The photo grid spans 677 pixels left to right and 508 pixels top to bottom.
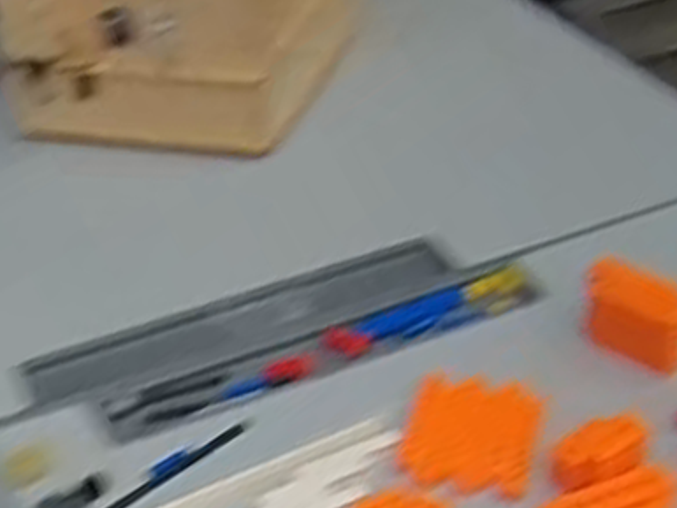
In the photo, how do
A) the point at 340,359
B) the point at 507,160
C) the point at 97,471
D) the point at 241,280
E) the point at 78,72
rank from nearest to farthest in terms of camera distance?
the point at 97,471 → the point at 340,359 → the point at 241,280 → the point at 78,72 → the point at 507,160

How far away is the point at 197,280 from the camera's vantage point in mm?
774

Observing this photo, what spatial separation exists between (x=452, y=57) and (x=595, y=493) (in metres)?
0.513

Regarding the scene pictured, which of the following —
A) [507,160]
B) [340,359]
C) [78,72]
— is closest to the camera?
[340,359]

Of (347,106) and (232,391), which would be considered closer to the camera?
(232,391)

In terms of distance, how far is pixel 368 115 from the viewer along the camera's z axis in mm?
1072

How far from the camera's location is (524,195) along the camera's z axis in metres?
1.023

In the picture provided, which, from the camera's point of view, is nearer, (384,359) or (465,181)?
(384,359)

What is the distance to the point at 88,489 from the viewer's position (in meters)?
0.610

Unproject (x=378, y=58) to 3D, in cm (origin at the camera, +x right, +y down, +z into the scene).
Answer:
(3.1, -15.1, 104.8)

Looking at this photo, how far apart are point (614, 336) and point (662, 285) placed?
3.4cm

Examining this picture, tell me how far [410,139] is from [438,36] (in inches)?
3.38

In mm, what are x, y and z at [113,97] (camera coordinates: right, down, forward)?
(-144, -100, 864)

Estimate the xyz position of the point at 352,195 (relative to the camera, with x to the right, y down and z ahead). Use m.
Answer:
(0.012, -0.047, 1.099)

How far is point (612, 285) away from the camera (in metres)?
0.665

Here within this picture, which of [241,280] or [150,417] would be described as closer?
[150,417]

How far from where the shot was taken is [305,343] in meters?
0.693

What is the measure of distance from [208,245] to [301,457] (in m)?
0.212

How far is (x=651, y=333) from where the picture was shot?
651mm

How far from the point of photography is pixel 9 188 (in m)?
0.832

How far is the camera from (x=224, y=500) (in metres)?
0.595

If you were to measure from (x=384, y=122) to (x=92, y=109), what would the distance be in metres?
0.277

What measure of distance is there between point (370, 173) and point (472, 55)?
0.134 m
